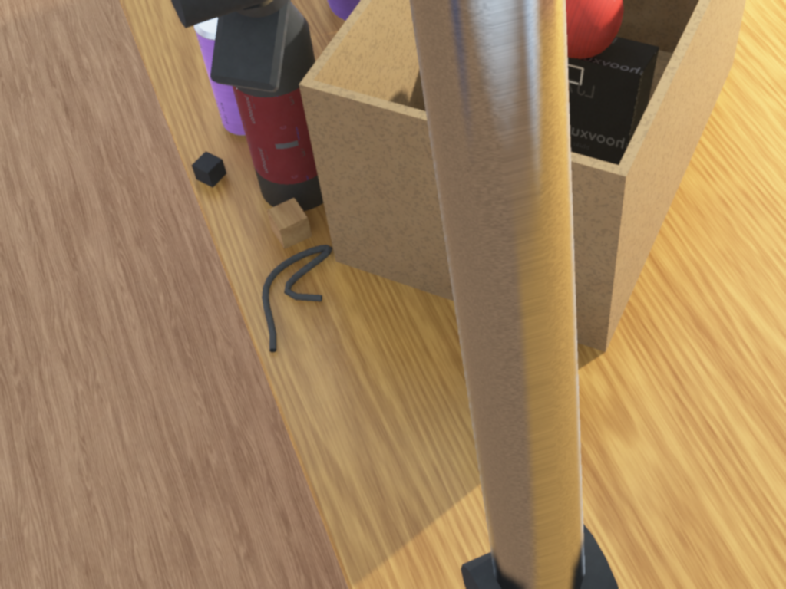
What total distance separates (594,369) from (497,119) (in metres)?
0.608

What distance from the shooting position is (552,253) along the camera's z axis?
412 millimetres

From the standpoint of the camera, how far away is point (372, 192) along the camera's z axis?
3.030ft

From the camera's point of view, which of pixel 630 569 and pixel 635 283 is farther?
pixel 635 283

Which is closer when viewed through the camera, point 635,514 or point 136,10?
point 635,514

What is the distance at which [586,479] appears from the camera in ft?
2.893

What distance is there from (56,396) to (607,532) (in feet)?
3.993

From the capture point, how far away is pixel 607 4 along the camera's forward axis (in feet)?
3.123

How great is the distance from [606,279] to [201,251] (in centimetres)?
123.5

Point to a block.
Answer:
(209,169)

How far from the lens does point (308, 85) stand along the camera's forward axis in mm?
857

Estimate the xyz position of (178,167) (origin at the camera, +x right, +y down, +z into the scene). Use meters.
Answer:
(-0.406, -0.241, 2.125)

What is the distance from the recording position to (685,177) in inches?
41.65

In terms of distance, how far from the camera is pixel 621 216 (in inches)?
31.83

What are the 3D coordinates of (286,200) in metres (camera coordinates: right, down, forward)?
(-0.101, -0.089, 1.062)

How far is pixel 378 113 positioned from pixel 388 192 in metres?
0.090

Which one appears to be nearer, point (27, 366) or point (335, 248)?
point (335, 248)

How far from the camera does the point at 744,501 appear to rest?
2.819 ft
